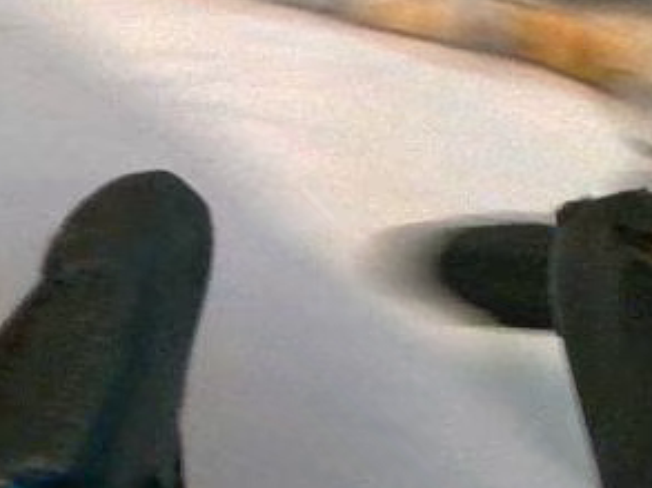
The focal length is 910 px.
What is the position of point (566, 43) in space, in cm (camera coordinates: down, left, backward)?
(-14.2, -17.1, -63.8)

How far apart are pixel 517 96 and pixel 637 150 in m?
0.08

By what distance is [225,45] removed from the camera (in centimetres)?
55.3

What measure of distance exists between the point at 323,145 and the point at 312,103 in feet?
0.13

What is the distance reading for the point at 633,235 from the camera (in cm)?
8.5

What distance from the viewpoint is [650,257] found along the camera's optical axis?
0.265 feet

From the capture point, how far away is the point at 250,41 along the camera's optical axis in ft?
1.85

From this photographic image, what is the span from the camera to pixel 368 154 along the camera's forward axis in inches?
20.17

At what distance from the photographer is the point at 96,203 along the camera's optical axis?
95mm

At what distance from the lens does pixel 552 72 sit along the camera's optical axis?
63.0 cm

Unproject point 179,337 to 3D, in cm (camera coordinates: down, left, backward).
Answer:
(0.8, 1.3, -8.2)

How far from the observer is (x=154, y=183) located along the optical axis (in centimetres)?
10.4

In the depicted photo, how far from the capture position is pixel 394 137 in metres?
0.53

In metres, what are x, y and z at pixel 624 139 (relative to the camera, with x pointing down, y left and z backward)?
(-0.068, -0.193, -0.587)
